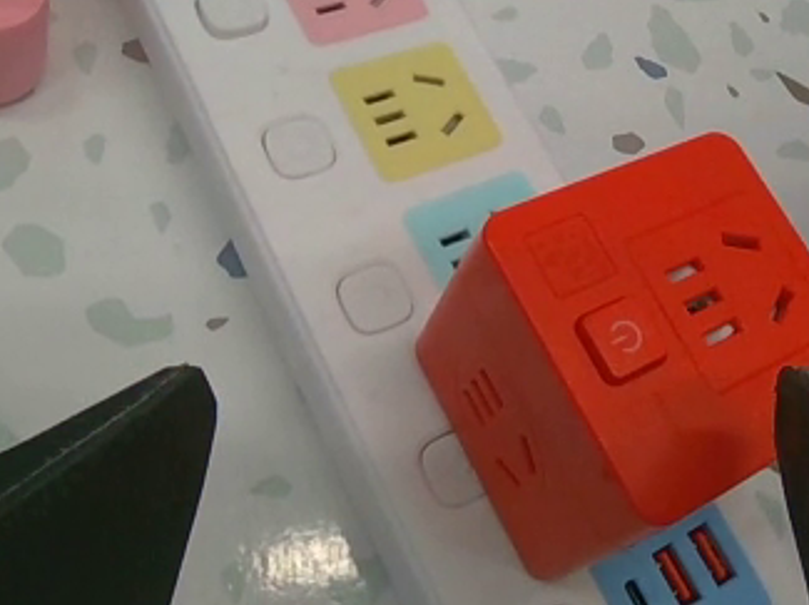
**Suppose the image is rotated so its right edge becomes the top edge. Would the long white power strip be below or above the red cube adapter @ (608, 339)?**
below

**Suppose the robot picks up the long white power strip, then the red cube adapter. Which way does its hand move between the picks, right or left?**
right

